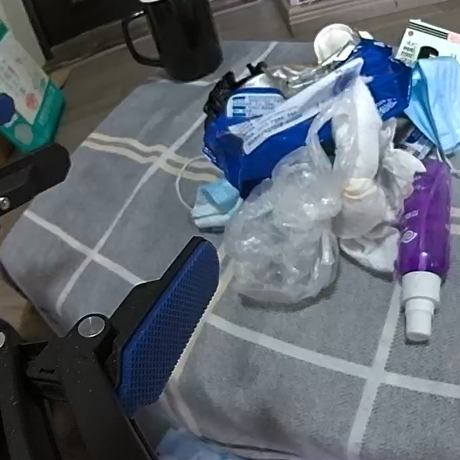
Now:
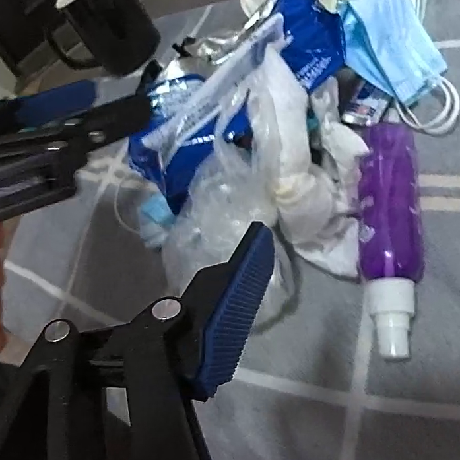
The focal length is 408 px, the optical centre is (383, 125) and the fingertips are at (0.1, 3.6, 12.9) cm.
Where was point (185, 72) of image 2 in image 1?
[270, 86]
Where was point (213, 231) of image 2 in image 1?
[287, 209]
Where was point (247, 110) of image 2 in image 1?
[333, 122]
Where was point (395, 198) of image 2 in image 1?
[435, 215]
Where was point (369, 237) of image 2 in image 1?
[411, 239]
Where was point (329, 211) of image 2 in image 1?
[380, 216]
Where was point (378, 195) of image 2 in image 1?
[420, 212]
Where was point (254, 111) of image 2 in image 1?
[340, 123]
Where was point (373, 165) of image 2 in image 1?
[419, 189]
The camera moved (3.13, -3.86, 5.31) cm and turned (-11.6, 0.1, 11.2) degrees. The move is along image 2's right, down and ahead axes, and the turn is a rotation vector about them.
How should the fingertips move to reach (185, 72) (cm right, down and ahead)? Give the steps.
Match in image 1: (270, 86)
Lens distortion: too large to triangulate
Depth by eye ≈ 24.2 cm
Right of the camera ≈ -13.0 cm
Down from the camera ≈ -3.4 cm
Offset = (right, down, depth) - fingertips = (-13.0, -3.4, 24.2) - (0.1, 3.6, 12.9) = (-13.1, -7.0, 11.3) cm
Would closing now pinch that exact spot? no
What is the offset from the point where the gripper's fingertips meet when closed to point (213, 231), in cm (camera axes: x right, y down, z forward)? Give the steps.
Match in image 1: (287, 209)
Lens distortion: large, but it mostly cancels out here
Corrected for the turn = (287, 209) rotated by (11.6, -0.1, -11.2) degrees = (298, 142)
Parallax in y = 142 - 231 = -89 px
Pixels from centre = 142 - 125 = 17 px
Depth = (focal length × move down - pixels from centre × move ahead) / parallax = (408 × (-3.86) - 17 × 5.31) / (-89) = (-1574.88 - 90.27) / (-89) = -1665.15 / (-89) = 18.7 cm
Right of the camera ≈ -8.6 cm
Down from the camera ≈ 5.3 cm
Offset = (right, down, depth) - fingertips = (-8.6, 5.3, 18.7) - (0.1, 3.6, 12.9) = (-8.7, 1.7, 5.8) cm
Would closing now pinch that exact spot? no
